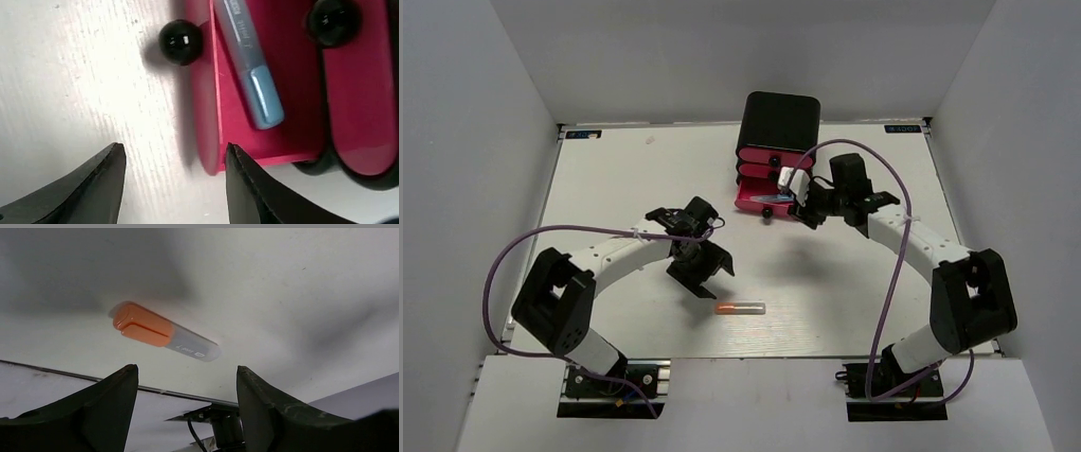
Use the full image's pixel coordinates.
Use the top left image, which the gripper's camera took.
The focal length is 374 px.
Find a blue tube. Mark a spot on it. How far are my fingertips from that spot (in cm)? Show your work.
Where the fingertips would meet: at (174, 153), depth ≈ 14.9 cm
Blue tube: at (248, 52), depth ≈ 26.5 cm
Forward = object depth - fingertip depth = 26.5 - 14.9 = 11.6 cm
Right of the fingertips ≈ 4.8 cm
Down from the fingertips ≈ -5.9 cm
Straight-line distance = √(forward² + right² + down²) = √(11.6² + 4.8² + (-5.9)²) = 13.9 cm
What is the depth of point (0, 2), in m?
0.238
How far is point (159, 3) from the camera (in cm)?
27.2
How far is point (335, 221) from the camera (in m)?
0.076
